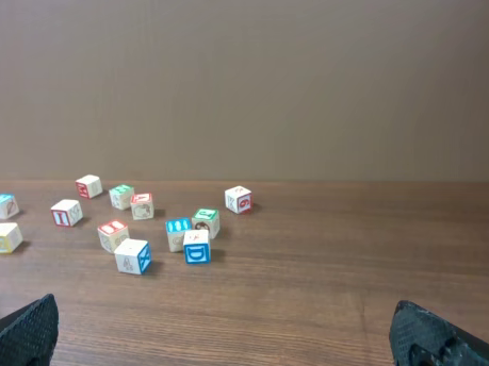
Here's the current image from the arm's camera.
From the camera's view, compared with the red-faced cube at x=239, y=195, is the blue-faced cube at x=132, y=253 right or left?
left
Which direction on screen, down or up, brings the blue-faced cube at x=132, y=253 to the red-faced cube at x=239, y=195?
up
